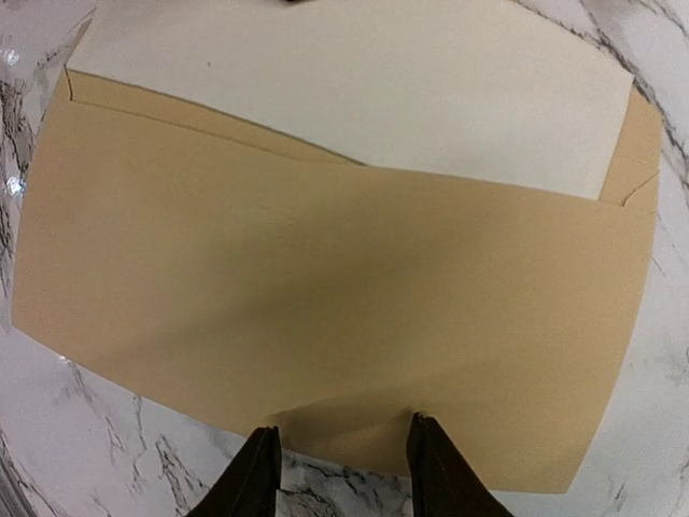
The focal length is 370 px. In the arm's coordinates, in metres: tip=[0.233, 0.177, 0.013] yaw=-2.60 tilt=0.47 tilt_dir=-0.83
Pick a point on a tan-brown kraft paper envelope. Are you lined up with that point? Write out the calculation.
Tan-brown kraft paper envelope: at (317, 295)
Spot straight below the gripper: (341, 437)
Error right in the picture ≈ -0.006 m
Error up in the picture ≈ 0.041 m
Picture right, in the arm's axes = (cos(yaw), sin(yaw)) = (cos(-2.60), sin(-2.60)) = (-0.857, -0.516)
Picture up, in the arm's axes = (-sin(yaw), cos(yaw)) = (0.516, -0.857)
Move = error right × picture right + error up × picture up = -0.006 × (-0.857, -0.516) + 0.041 × (0.516, -0.857) = (0.026, -0.032) m
Target = tip + move = (0.233, 0.177) + (0.026, -0.032) = (0.259, 0.145) m
Length of the move = √(0.026² + (-0.032)²) = 0.041 m
Lined up (within 0.02 m)? 0.041 ≥ 0.02, so no
